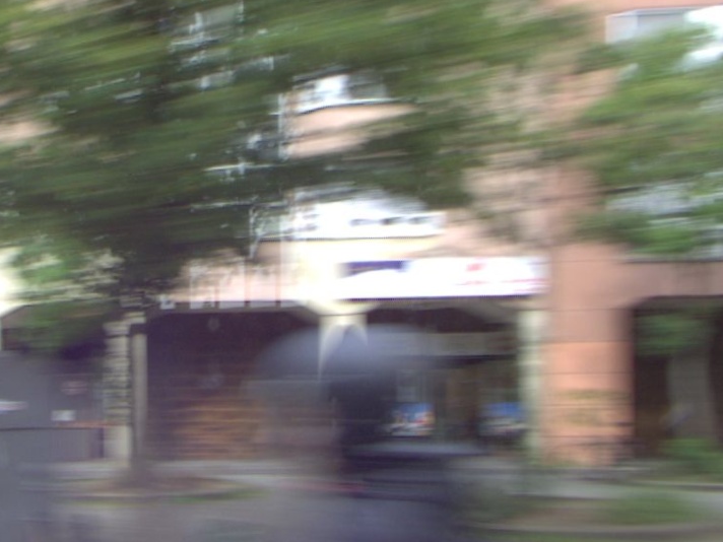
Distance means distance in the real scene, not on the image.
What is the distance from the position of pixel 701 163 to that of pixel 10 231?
24.9ft

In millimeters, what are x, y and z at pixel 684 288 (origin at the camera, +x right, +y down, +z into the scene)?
(6206, 436, 22064)

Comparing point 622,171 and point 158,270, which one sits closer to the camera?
point 158,270

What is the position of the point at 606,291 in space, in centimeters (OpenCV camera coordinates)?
(474, 48, 2191)

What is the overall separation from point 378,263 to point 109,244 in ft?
43.4

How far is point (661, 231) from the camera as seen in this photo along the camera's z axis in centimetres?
1800

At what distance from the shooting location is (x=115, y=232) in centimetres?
739

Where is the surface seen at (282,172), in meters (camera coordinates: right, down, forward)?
(-0.61, -0.70, 7.53)

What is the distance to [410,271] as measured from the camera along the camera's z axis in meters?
21.5

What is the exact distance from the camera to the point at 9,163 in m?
5.95

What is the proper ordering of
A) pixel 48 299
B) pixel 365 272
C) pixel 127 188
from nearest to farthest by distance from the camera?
pixel 127 188 < pixel 48 299 < pixel 365 272

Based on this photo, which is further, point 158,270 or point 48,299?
point 48,299

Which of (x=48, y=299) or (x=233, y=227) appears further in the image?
(x=48, y=299)

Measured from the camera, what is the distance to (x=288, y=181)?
820 cm

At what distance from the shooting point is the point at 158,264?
7.99m

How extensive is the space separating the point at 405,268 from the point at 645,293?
4760 millimetres

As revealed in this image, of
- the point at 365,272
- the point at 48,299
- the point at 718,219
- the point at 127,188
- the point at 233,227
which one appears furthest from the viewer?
the point at 365,272

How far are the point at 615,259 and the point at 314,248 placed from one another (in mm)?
6011

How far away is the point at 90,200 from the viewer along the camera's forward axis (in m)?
8.15

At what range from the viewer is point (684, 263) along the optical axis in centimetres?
1803

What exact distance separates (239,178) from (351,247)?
1364 cm

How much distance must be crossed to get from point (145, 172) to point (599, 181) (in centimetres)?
668

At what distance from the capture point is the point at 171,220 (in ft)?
28.1
